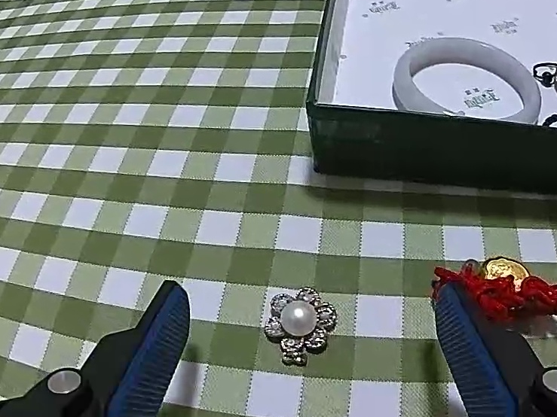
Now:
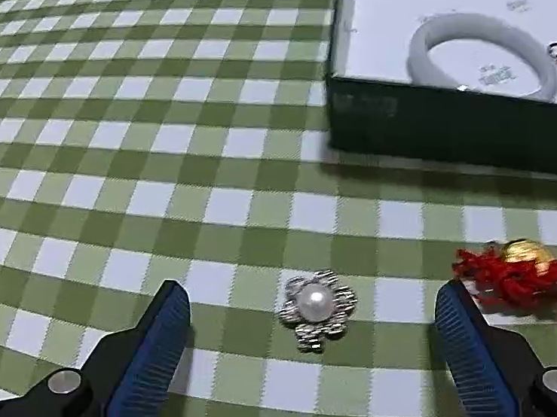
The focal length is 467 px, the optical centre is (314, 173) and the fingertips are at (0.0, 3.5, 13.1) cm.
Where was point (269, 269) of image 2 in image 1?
[256, 287]
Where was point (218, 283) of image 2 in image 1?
[208, 300]
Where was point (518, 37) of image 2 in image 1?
[503, 59]
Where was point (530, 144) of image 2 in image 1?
[512, 164]
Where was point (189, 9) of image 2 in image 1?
[185, 37]
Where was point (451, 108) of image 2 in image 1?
[432, 132]
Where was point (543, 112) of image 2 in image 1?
[525, 134]
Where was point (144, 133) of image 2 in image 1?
[140, 158]
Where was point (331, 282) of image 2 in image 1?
[314, 299]
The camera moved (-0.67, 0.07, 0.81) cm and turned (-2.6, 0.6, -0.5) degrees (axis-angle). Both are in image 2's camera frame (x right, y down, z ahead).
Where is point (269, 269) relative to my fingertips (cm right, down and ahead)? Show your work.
Same point in image 1: (256, 287)
Lens distortion: small
With the camera's turn undone = (256, 287) rotated by (2.6, -0.6, 0.5) degrees = (251, 264)
Shift in x = 251 - 269 = -18 px
Pixels from centre = 251 - 314 = -63 px
Depth = (focal length · move right - pixels from centre · move ahead) / shift = (467 · (-0.67) - (-63) · 0.81) / (-18) = (-312.89 - (-51.03)) / (-18) = -261.86 / (-18) = 14.5 cm
Right of the camera = (x - centre x) · depth / focal length = (269 - 314) · 14.5 / 467 = -1.4 cm
Down from the camera = (y - centre y) · depth / focal length = (269 - 173) · 14.5 / 467 = 3.0 cm
Offset = (right, down, depth) - fingertips = (-1.4, 3.0, 14.5) - (0.0, 3.5, 13.1) = (-1.4, -0.5, 1.4) cm
If I closed now, would that point be between the fingertips? no
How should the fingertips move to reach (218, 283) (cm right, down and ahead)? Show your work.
Same point in image 1: (208, 300)
Lens distortion: too large to triangulate
Estimated depth ≈ 13.6 cm
Right of the camera = (x - centre x) · depth / focal length = (218 - 314) · 13.6 / 467 = -2.8 cm
Down from the camera = (y - centre y) · depth / focal length = (283 - 173) · 13.6 / 467 = 3.2 cm
Offset = (right, down, depth) - fingertips = (-2.8, 3.2, 13.6) - (0.0, 3.5, 13.1) = (-2.8, -0.3, 0.5) cm
If I closed now, would that point be between the fingertips? maybe
